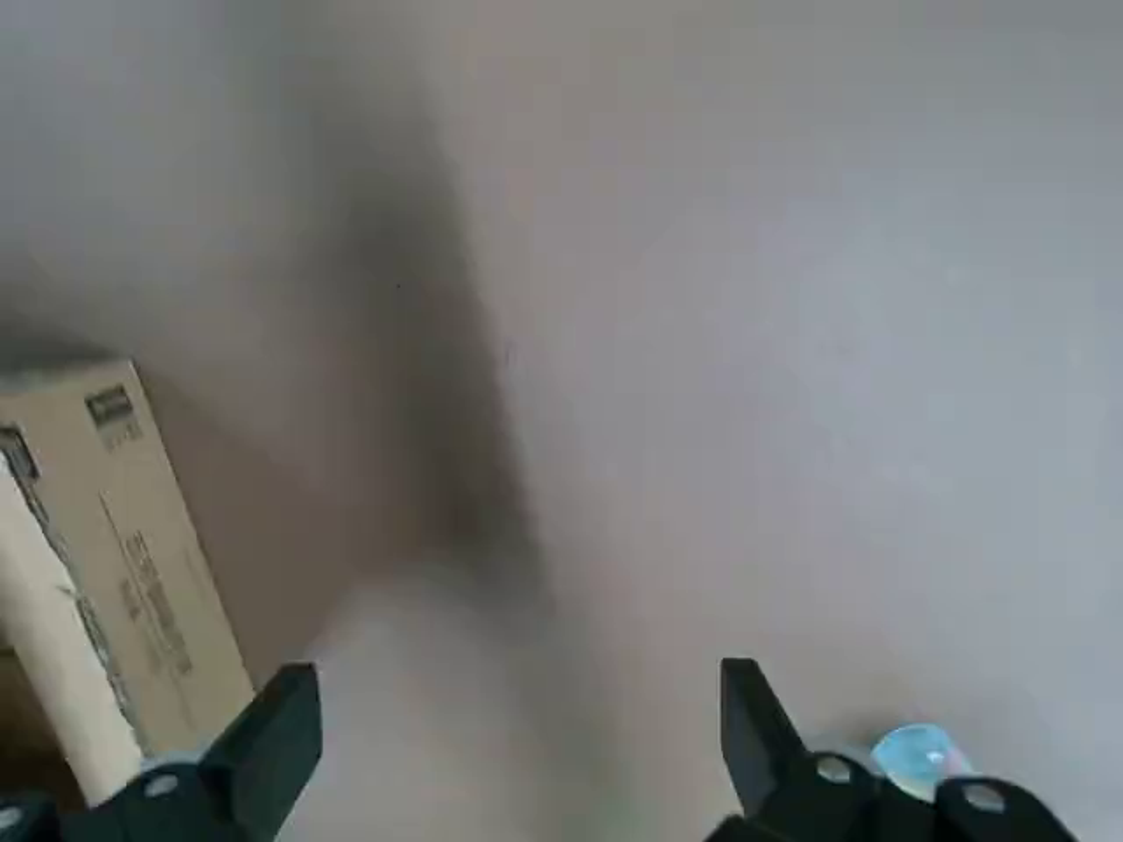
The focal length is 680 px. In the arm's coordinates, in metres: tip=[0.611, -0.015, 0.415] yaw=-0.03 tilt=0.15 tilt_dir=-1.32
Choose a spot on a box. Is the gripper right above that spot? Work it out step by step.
Box: pixel (114, 627)
Spot straight below the gripper: (533, 364)
Offset right in the picture ≈ -0.282 m
Offset up in the picture ≈ -0.149 m
Picture right, in the arm's axes = (cos(yaw), sin(yaw)) = (cos(-0.03), sin(-0.03)) = (1.000, -0.030)
Picture up, in the arm's axes = (-sin(yaw), cos(yaw)) = (0.030, 1.000)
Move = offset right × picture right + offset up × picture up = -0.282 × (1.000, -0.030) + (-0.149) × (0.030, 1.000) = (-0.286, -0.141) m
Goal = tip + move = (0.611, -0.015) + (-0.286, -0.141) = (0.325, -0.156) m
Distance to move = √((-0.286)² + (-0.141)²) = 0.319 m
Lined up (within 0.02 m)? 0.319 ≥ 0.02, so no
